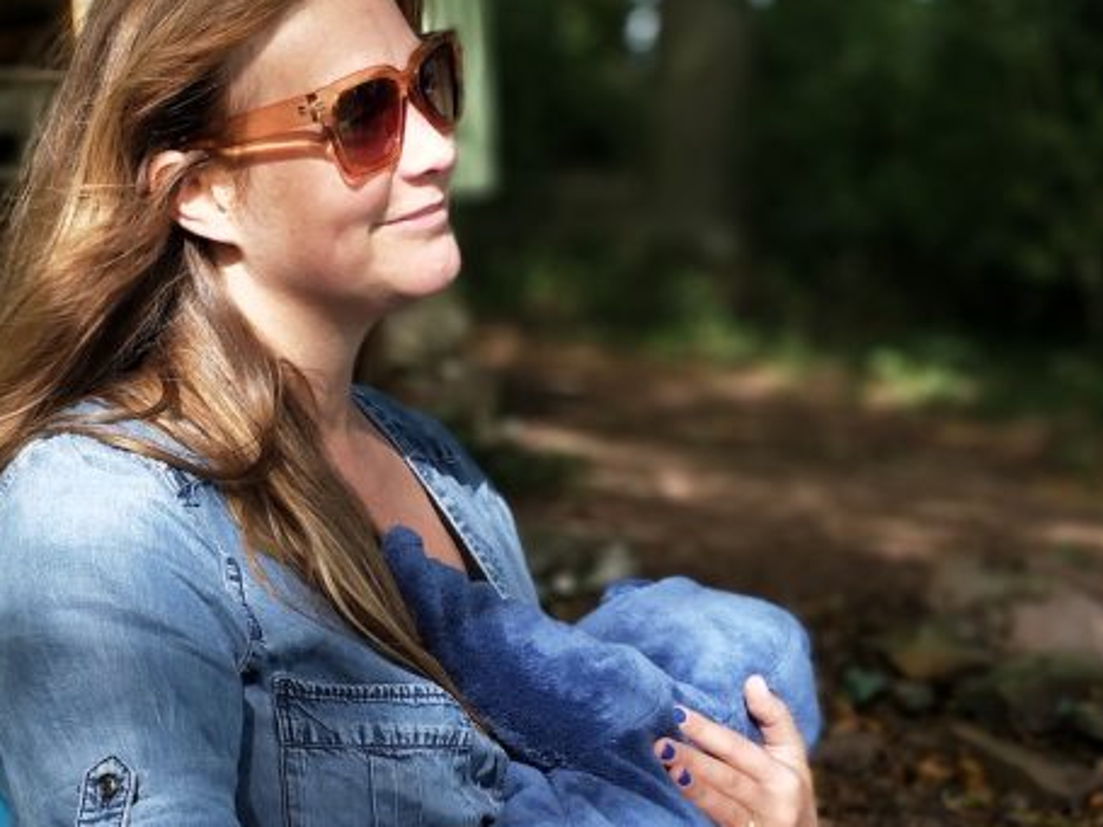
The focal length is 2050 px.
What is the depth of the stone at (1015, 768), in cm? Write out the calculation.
Endpoints: (946, 726), (1101, 782)
Real size ≈ 38.5 cm
Size in pixels = sqrt((1101 - 946)^2 + (782 - 726)^2) = 165 px
Distance = focal length * real size / size in pixels = 2050 * 38.5 / 165 = 478.3 cm
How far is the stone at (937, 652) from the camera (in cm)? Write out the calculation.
Endpoints: (895, 671), (983, 646)
Real size ≈ 24.4 cm
Size in pixels = sqrt((983 - 895)^2 + (671 - 646)^2) = 91 px
Distance = focal length * real size / size in pixels = 2050 * 24.4 / 91 = 549.7 cm
